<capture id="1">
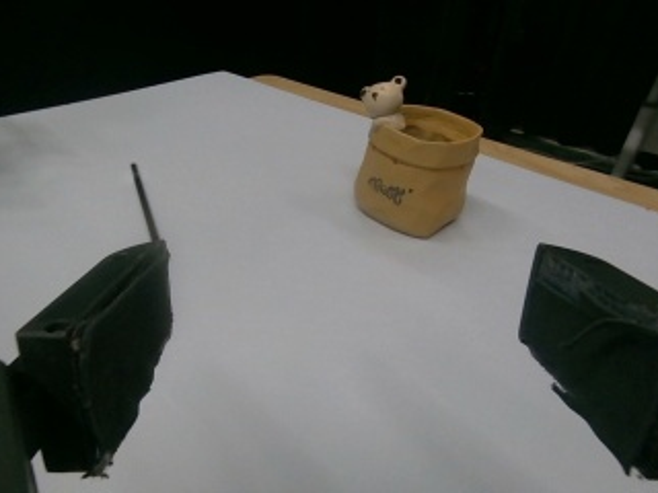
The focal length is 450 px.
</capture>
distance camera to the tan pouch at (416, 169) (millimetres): 311
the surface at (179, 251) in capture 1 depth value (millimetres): 313
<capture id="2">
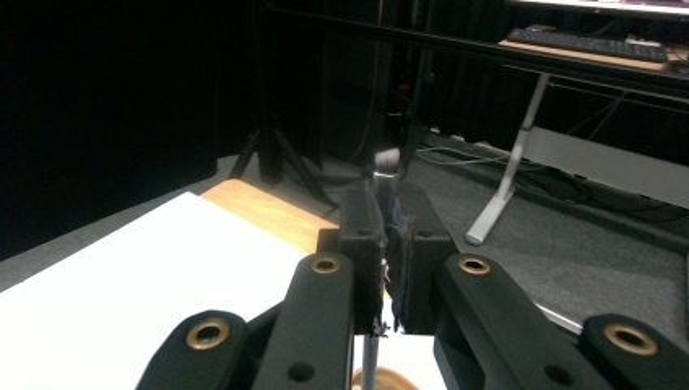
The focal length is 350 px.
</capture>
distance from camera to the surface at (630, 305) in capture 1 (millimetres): 68
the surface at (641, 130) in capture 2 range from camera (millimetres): 1463
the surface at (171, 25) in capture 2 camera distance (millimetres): 1117
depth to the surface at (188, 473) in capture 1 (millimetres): 186
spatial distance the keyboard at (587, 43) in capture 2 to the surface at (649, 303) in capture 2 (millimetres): 967
